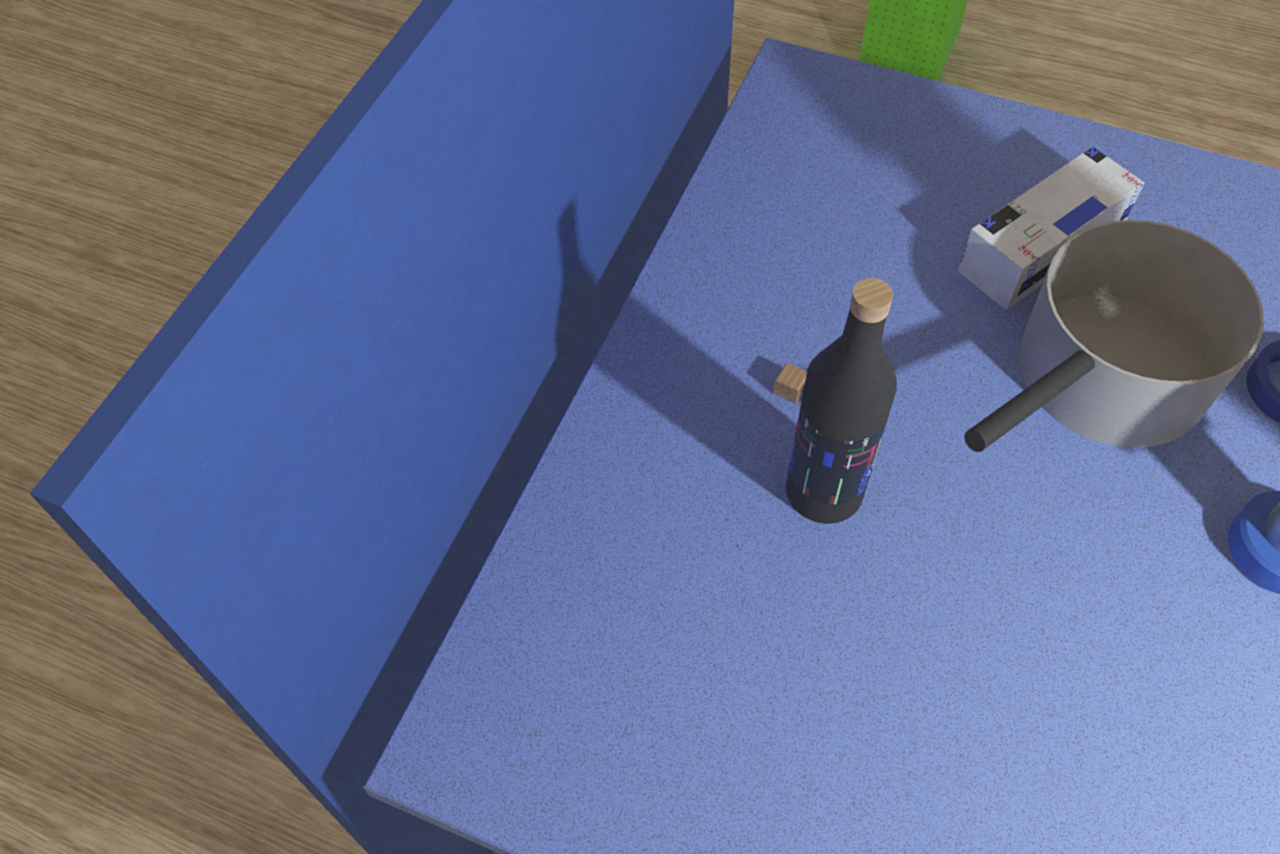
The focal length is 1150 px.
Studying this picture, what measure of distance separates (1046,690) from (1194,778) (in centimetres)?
13.4

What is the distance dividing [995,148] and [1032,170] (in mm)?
52

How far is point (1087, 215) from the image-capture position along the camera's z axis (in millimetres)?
1220

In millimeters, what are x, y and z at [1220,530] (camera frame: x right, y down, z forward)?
(551, 98, 1095)

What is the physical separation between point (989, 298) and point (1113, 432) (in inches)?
8.12

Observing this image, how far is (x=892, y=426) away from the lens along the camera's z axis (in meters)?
1.163

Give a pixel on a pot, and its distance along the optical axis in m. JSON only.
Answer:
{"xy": [1136, 326], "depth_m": 1.221}

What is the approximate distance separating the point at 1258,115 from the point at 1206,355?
67.65 inches

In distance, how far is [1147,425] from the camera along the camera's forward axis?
111.0cm

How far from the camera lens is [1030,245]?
119.9cm

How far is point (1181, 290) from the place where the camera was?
119.4 centimetres

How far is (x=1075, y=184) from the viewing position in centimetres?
124.4

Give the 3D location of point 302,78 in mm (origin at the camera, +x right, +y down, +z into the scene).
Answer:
(-787, -813, 2692)

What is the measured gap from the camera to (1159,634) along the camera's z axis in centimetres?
104.0

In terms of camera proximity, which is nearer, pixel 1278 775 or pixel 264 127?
pixel 1278 775

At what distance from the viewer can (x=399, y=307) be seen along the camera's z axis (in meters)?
0.863

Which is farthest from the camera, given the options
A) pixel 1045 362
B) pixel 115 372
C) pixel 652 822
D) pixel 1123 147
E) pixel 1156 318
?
pixel 115 372

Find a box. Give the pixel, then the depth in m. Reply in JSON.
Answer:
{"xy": [1045, 224], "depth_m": 1.214}

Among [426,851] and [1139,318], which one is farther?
[426,851]
